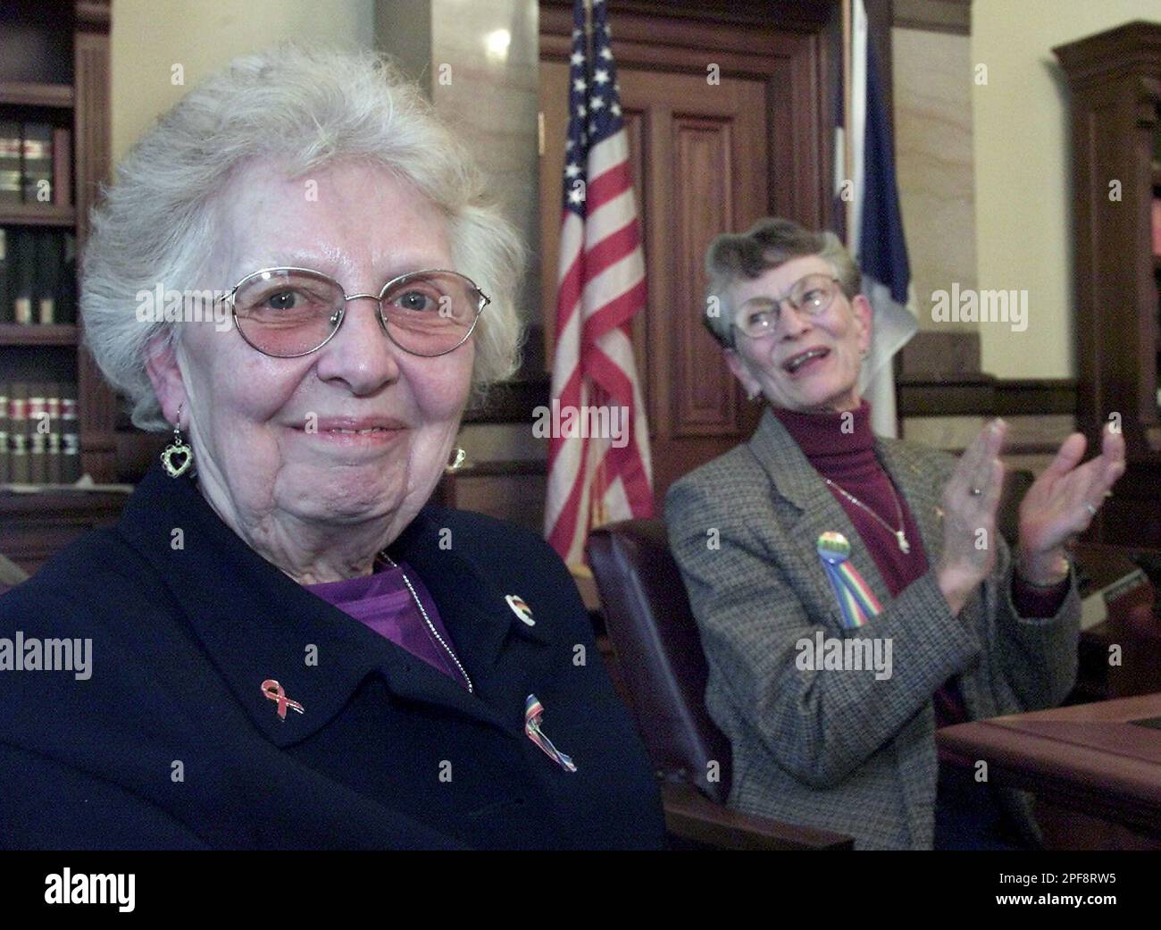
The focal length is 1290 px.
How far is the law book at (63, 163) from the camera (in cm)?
404.3
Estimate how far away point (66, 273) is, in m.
4.05
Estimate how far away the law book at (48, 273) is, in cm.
403.9
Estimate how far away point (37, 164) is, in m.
4.02
